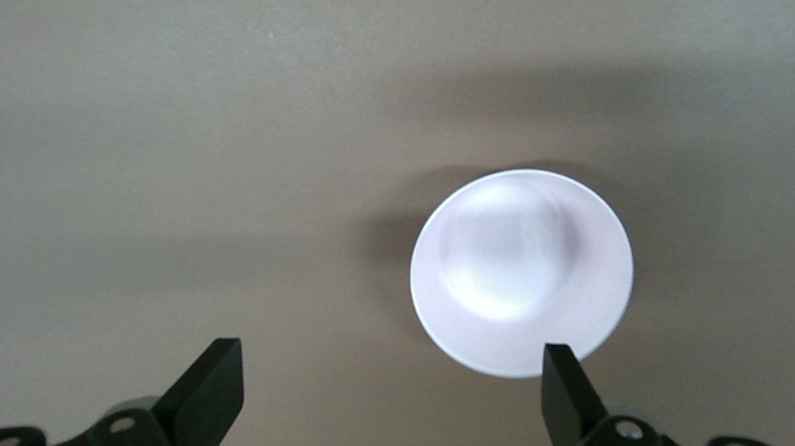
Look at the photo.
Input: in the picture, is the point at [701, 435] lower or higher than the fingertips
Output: lower
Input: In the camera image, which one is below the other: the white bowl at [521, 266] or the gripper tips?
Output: the gripper tips
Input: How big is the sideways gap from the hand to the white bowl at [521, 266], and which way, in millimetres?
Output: 69 to the right
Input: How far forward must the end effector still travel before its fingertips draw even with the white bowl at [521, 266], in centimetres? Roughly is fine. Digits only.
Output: 15
